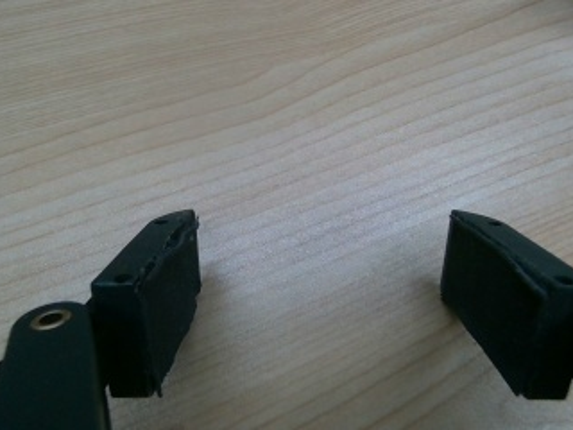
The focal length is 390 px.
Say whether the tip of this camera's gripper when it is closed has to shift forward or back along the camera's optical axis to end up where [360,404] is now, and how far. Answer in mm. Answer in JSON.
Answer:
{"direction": "back", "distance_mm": 20}

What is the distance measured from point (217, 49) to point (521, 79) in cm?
11.8

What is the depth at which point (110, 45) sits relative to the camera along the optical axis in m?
0.16

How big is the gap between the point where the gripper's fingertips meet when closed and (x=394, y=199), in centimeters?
2.9

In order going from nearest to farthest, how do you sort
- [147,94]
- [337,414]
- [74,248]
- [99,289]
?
[99,289] < [337,414] < [74,248] < [147,94]

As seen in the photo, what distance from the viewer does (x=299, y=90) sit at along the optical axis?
0.473ft

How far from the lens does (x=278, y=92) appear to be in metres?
0.14

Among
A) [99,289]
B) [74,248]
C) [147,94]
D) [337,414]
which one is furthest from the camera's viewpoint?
[147,94]

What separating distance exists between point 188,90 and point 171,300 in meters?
0.09

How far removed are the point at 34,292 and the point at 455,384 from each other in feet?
0.38

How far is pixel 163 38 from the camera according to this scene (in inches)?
6.23

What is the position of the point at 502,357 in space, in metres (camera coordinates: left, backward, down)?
(-0.041, -0.073, 0.027)

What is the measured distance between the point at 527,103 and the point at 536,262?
10.0 cm

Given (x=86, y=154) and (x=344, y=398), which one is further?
(x=86, y=154)

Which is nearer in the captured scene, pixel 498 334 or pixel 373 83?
pixel 498 334

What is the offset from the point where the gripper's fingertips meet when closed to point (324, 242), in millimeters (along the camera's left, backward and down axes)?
(-3, -1, 1)

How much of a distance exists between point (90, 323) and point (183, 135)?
0.274 feet

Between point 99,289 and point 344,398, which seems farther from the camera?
point 344,398

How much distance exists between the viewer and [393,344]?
101mm

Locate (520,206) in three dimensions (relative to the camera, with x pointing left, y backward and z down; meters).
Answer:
(-0.073, -0.121, -0.003)

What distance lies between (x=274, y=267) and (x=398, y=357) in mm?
40

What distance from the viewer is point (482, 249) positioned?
0.08m

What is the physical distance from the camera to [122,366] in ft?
0.22

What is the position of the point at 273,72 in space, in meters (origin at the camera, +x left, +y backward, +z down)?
(0.005, -0.149, -0.055)

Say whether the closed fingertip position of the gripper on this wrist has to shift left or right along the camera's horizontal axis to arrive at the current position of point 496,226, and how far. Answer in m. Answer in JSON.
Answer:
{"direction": "right", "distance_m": 0.035}

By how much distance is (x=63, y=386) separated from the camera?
50 millimetres

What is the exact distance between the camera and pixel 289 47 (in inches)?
6.13
